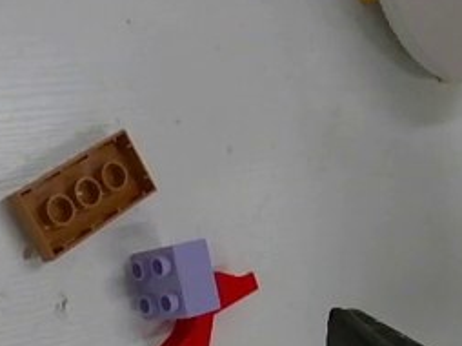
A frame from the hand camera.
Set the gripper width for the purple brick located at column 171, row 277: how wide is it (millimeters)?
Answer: roughly 35 mm
